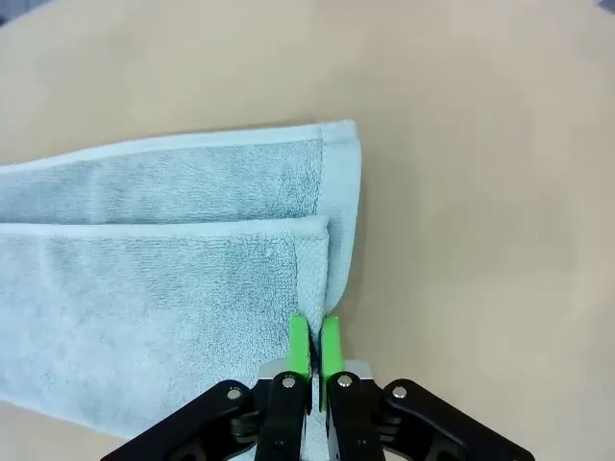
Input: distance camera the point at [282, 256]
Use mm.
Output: 156mm
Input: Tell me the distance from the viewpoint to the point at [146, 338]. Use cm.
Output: 17.3cm
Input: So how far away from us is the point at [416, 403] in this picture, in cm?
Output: 8.7cm
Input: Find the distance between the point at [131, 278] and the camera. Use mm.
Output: 167mm
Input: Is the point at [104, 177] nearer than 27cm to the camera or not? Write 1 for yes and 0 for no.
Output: 1
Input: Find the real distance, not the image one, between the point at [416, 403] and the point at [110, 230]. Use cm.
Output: 16.2cm
